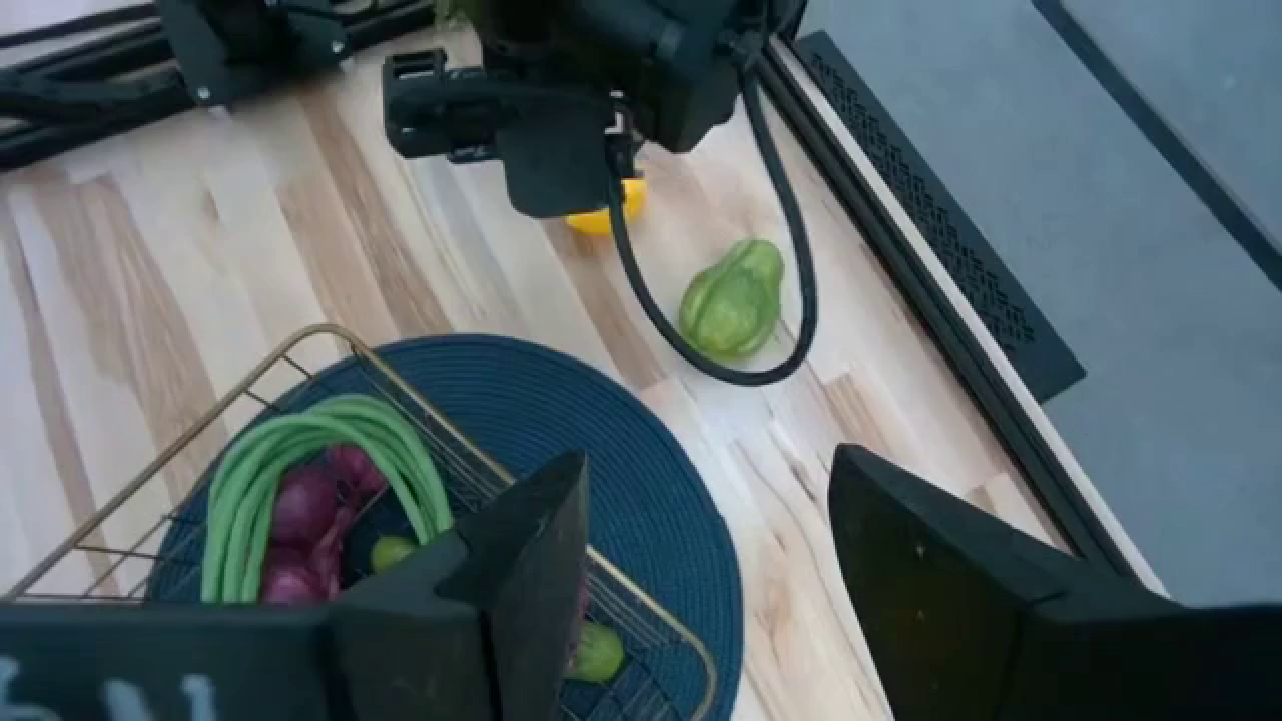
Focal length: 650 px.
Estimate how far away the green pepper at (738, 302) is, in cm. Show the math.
Real span ≈ 6.7 cm
Edges: (707, 267), (771, 339)
Span in pixels = sqrt((771 - 707)^2 + (339 - 267)^2) = 96 px
Distance = focal length * real span / span in pixels = 650 * 6.7 / 96 = 45.4 cm
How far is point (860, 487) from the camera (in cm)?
9.4
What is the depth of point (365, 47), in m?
0.56
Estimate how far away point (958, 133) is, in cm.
163.0
